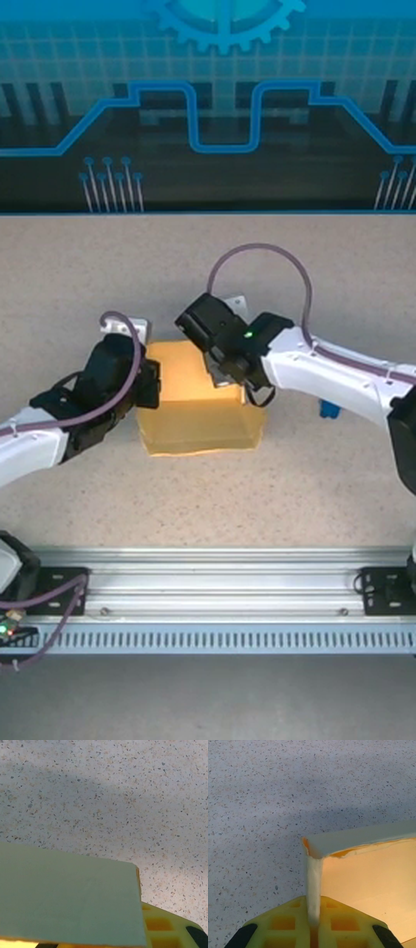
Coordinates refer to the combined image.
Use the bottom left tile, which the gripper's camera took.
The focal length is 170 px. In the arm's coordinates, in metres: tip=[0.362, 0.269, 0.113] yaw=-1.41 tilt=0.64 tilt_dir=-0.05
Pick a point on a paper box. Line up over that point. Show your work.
Paper box: pixel (61, 896)
Going straight down, the gripper lands at: (111, 891)
Offset right in the picture ≈ -0.027 m
Offset up in the picture ≈ 0.011 m, ignoring height (the point only appears below the landing spot because of the viewpoint)
Picture right, in the arm's axes = (cos(yaw), sin(yaw)) = (cos(-1.41), sin(-1.41)) = (0.160, -0.987)
Picture up, in the arm's axes = (-sin(yaw), cos(yaw)) = (0.987, 0.160)
Move = offset right × picture right + offset up × picture up = -0.027 × (0.160, -0.987) + 0.011 × (0.987, 0.160) = (0.007, 0.028) m
Goal = tip + move = (0.362, 0.269) + (0.007, 0.028) = (0.369, 0.297) m
Length of the move = √(0.007² + 0.028²) = 0.029 m
Lined up to begin with (within 0.02 m)? 0.029 ≥ 0.02, so no
